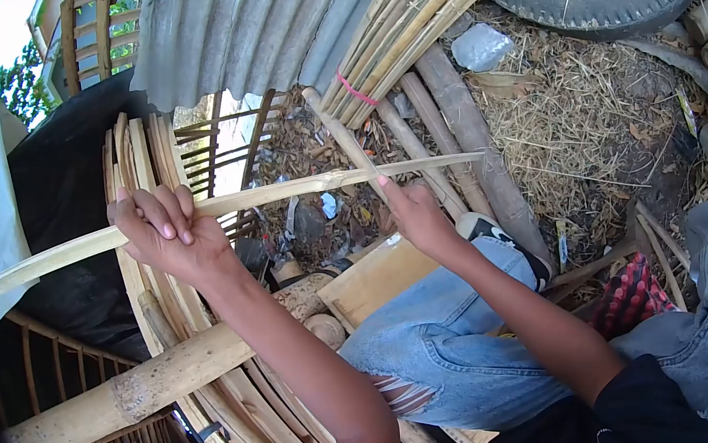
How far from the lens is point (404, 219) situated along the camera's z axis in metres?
0.35

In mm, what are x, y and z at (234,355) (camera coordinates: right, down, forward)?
(-221, 234, 460)

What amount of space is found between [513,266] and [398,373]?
0.34 meters

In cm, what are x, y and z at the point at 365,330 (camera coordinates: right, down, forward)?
(1.2, 15.0, 39.1)

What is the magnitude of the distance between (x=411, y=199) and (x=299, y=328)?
0.656 ft

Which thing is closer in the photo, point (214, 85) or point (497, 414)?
point (497, 414)

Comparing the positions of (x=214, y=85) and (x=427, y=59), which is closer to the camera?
(x=427, y=59)

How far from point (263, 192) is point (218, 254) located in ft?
0.26

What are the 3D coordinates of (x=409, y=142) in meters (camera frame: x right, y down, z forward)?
(0.150, -0.220, 0.793)

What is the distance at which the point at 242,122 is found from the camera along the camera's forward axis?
12.053 ft

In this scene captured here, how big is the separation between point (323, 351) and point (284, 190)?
0.17 metres

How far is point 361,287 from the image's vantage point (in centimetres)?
64.1

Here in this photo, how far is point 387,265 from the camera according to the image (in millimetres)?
701

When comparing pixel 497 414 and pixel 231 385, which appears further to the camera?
pixel 231 385

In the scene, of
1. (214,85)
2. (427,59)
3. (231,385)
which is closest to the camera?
(231,385)

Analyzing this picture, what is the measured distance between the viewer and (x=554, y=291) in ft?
2.10

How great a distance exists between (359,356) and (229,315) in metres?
0.18

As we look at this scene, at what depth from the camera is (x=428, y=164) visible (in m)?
0.47

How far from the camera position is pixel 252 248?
2090 millimetres

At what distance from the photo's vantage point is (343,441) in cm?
26.9

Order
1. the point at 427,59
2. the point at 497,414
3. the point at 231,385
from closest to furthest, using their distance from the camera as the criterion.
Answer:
1. the point at 497,414
2. the point at 231,385
3. the point at 427,59

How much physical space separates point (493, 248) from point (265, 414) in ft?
2.00

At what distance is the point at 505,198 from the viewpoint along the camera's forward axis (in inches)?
23.92
